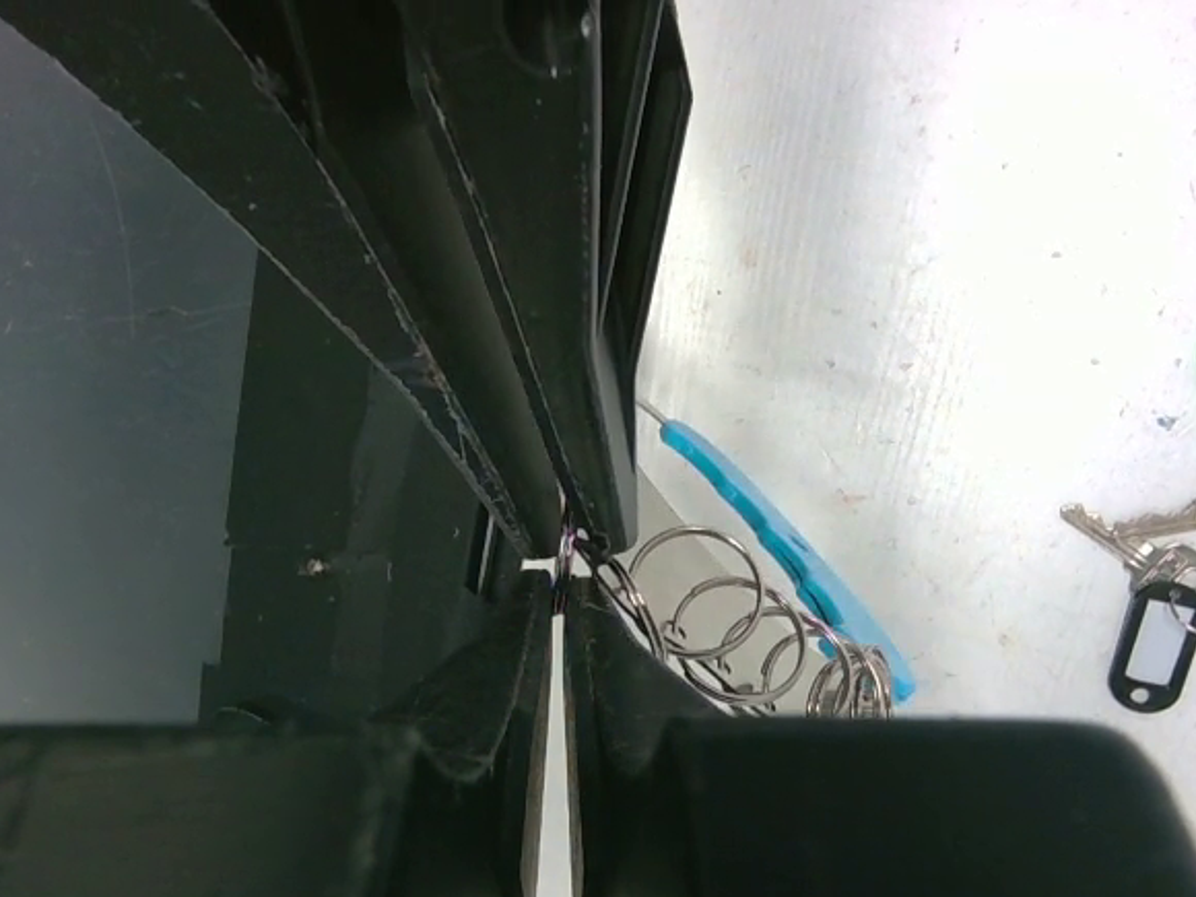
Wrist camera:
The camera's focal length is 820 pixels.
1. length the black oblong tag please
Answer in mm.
48 mm.
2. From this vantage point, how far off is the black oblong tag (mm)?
283 mm.
